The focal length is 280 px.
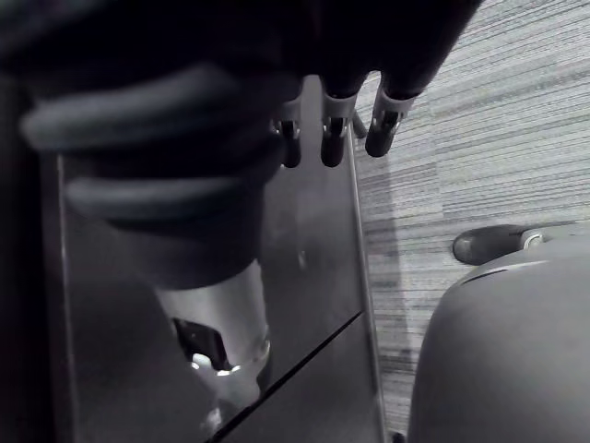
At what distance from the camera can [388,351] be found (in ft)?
2.011

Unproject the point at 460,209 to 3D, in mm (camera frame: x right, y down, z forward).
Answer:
(346, -46, 558)

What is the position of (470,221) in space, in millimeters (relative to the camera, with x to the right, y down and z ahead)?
(360, -19, 549)

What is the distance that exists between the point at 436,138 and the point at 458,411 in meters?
0.600

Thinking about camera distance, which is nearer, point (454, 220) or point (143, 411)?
point (143, 411)

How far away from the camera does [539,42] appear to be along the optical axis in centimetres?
50.3

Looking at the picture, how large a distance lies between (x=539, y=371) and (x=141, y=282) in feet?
0.539

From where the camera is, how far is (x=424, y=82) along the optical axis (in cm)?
8.5

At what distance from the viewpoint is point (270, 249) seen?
233 mm

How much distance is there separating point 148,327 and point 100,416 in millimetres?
36

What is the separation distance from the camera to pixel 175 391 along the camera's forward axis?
13.4 cm

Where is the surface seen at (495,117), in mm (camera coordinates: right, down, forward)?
(400, -220, 535)

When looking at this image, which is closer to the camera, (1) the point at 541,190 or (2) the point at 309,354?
(2) the point at 309,354

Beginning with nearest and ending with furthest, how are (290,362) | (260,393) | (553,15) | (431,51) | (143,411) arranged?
(431,51) < (260,393) < (143,411) < (290,362) < (553,15)

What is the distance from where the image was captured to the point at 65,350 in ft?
0.326

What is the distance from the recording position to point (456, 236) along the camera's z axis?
56.0 cm

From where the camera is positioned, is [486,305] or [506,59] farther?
[506,59]

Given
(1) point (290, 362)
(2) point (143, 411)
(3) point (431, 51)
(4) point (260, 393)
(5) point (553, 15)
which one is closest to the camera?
(3) point (431, 51)

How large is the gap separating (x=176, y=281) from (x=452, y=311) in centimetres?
14.7

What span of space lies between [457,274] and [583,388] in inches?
20.63

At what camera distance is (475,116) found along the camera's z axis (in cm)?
55.2

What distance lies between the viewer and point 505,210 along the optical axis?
52.0 centimetres

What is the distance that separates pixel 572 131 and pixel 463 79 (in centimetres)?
21.3
